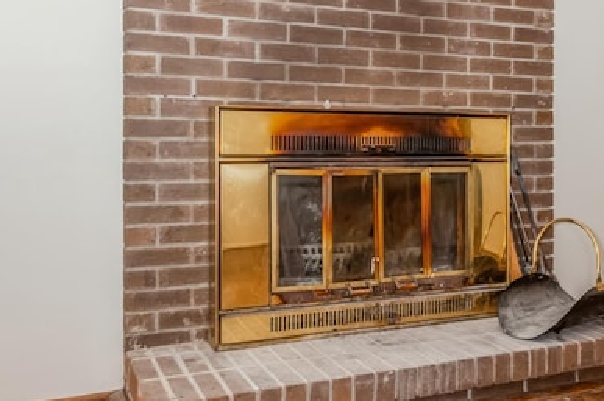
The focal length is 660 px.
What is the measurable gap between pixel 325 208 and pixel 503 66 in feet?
3.36

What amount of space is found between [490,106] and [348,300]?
39.9 inches

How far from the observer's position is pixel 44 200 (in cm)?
213

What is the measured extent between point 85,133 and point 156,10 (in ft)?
1.51

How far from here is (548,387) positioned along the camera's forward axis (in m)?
2.17

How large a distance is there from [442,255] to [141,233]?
1.10m

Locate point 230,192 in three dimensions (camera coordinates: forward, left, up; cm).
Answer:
(219, 23, 3)

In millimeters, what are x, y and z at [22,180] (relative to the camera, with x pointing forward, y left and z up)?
(2109, 855, 63)

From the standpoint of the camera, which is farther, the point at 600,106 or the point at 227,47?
the point at 600,106

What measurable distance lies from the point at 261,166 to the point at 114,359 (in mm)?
793

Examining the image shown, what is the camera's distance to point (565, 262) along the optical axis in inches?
111

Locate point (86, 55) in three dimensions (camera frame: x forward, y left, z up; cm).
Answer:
(216, 68, 46)

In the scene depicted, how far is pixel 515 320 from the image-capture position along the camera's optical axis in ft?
7.55

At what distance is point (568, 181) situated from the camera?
283cm

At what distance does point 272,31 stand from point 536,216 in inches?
53.0

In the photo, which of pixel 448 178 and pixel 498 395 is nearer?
pixel 498 395

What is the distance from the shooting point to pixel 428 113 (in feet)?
8.04

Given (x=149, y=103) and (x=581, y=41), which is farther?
(x=581, y=41)

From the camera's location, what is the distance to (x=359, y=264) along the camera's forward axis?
235 centimetres

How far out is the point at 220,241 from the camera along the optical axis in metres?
2.17

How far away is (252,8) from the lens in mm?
2283
